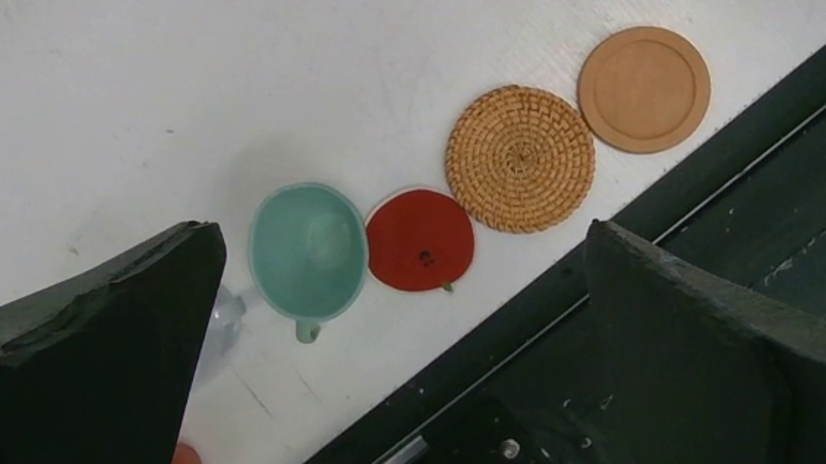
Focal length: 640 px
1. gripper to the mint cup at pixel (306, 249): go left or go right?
left
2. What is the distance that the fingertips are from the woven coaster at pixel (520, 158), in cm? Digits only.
32.9
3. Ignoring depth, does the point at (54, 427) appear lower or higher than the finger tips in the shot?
Lower
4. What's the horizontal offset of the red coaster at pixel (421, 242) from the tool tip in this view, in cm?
right 1.3
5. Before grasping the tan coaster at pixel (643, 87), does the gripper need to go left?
No
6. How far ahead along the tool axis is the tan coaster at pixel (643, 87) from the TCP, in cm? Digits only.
24.7
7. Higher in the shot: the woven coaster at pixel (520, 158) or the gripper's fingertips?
The woven coaster at pixel (520, 158)
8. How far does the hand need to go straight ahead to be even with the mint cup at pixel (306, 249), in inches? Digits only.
7.0
